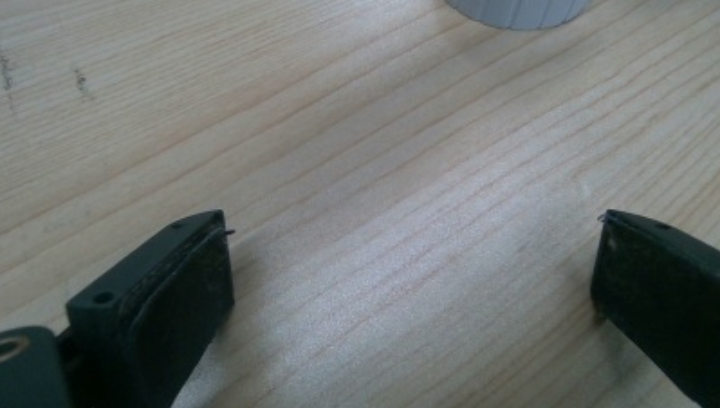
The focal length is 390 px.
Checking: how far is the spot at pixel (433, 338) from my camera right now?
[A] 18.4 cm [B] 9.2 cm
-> [B] 9.2 cm
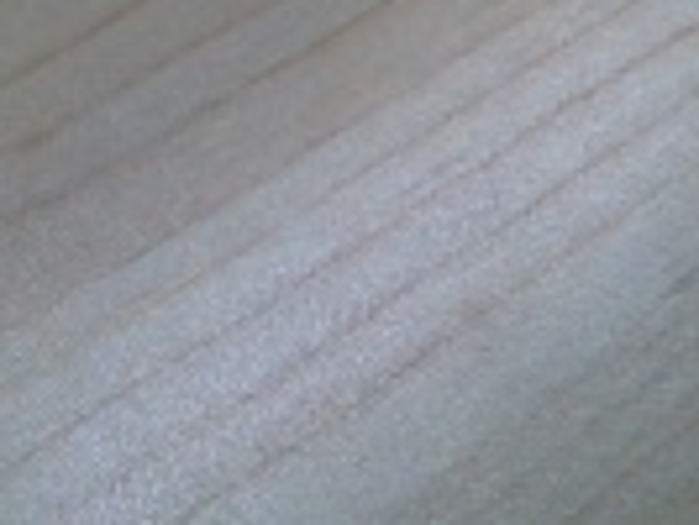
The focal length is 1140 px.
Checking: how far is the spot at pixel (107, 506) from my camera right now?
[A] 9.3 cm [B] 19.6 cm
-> [A] 9.3 cm
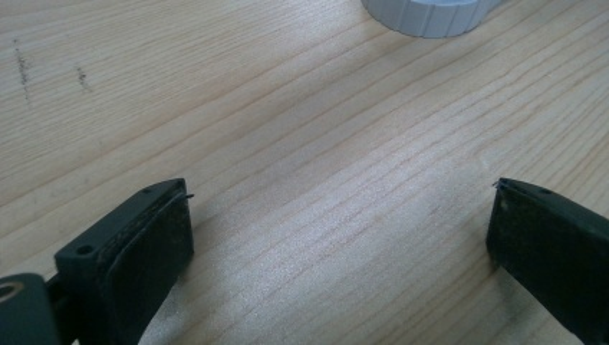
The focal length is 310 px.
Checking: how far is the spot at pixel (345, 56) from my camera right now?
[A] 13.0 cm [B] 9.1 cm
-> [A] 13.0 cm
